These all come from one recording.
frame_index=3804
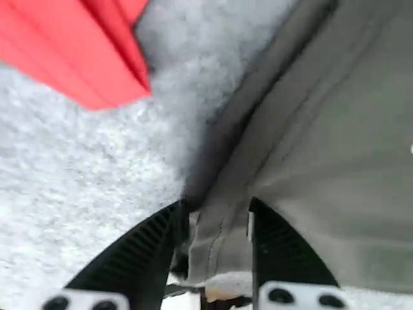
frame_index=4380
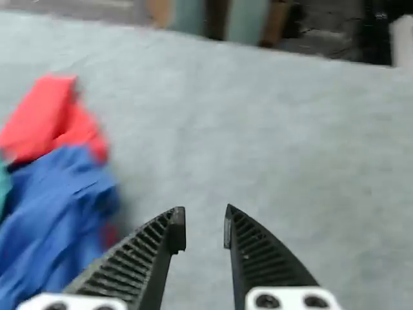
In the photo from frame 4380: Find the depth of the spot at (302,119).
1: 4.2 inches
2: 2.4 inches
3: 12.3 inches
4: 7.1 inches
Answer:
3: 12.3 inches
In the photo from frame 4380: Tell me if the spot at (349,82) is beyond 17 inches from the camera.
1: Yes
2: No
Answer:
2: No
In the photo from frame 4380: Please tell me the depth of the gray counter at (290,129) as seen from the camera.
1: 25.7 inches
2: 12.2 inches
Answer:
2: 12.2 inches
